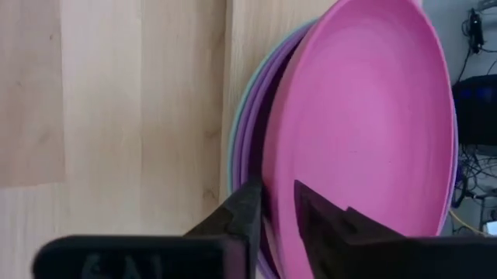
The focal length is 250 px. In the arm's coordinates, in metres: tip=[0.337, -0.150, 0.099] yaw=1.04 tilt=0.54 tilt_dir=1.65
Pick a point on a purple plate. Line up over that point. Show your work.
Purple plate: at (248, 147)
Going straight down, the gripper lands at: (273, 183)
Gap right in the image ≈ -0.008 m
Gap up in the image ≈ 0.015 m
Image right, in the arm's axes = (cos(yaw), sin(yaw)) = (cos(1.04), sin(1.04)) = (0.506, 0.862)
Image up, in the arm's axes = (-sin(yaw), cos(yaw)) = (-0.862, 0.506)
Move = gap right · image right + gap up · image up = -0.008 · (0.506, 0.862) + 0.015 · (-0.862, 0.506) = (-0.017, 0.001) m
Goal = tip + move = (0.337, -0.150) + (-0.017, 0.001) = (0.320, -0.149) m
Length of the move = √((-0.017)² + 0.001²) = 0.017 m
Lined up to begin with (within 0.02 m)? 0.017 < 0.02, so yes
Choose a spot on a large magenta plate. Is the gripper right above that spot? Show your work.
Large magenta plate: at (365, 132)
Going straight down, the gripper lands at: (273, 183)
Gap right in the image ≈ 0.087 m
Gap up in the image ≈ 0.021 m
Image right, in the arm's axes = (cos(yaw), sin(yaw)) = (cos(1.04), sin(1.04)) = (0.506, 0.862)
Image up, in the arm's axes = (-sin(yaw), cos(yaw)) = (-0.862, 0.506)
Move = gap right · image right + gap up · image up = 0.087 · (0.506, 0.862) + 0.021 · (-0.862, 0.506) = (0.026, 0.086) m
Goal = tip + move = (0.337, -0.150) + (0.026, 0.086) = (0.363, -0.064) m
Length of the move = √(0.026² + 0.086²) = 0.090 m
Lined up (within 0.02 m)? 0.090 ≥ 0.02, so no
